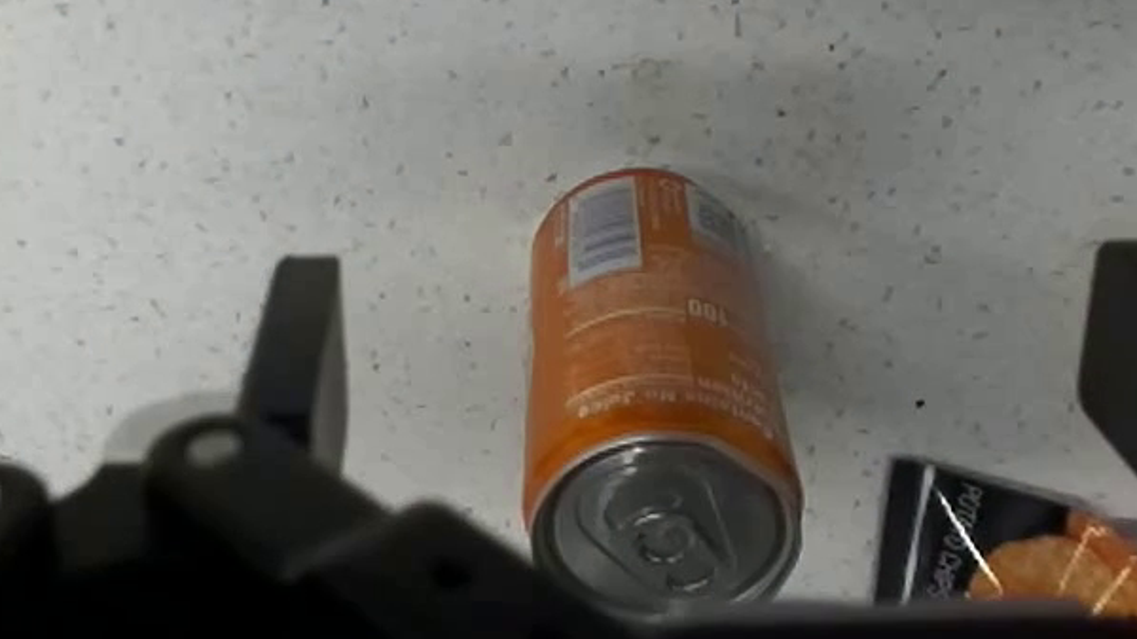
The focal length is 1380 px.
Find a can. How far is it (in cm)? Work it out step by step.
Position in the image: (664, 490)
Opposite edges: (529, 391), (776, 391)
Apparent size = 776 - 529 = 247 px
Physical size ≈ 5.1 cm
Depth = focal length * physical size / apparent size = 1380 * 5.1 / 247 = 28.5 cm
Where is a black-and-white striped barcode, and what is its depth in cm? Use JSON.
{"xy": [605, 234], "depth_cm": 32.5}
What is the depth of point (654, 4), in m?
0.331
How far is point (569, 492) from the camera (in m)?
0.269
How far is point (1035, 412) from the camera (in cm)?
38.7
